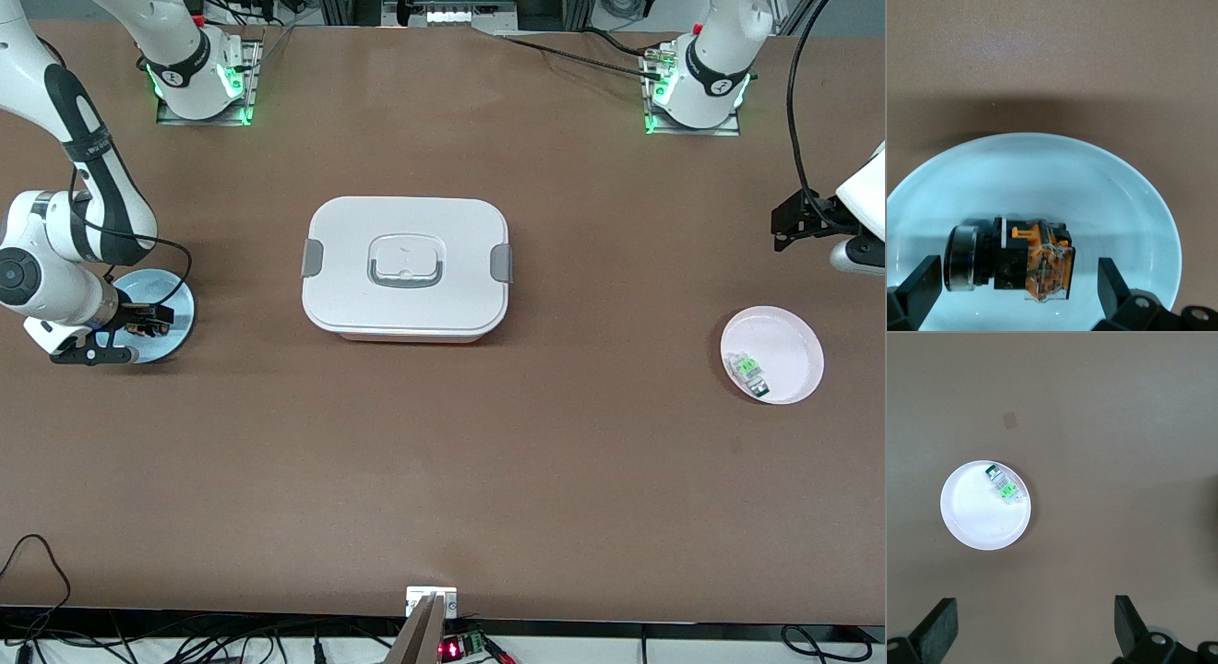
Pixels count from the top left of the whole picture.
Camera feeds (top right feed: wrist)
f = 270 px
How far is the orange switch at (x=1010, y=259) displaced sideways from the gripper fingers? 0.5 cm left
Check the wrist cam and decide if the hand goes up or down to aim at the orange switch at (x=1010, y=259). Up
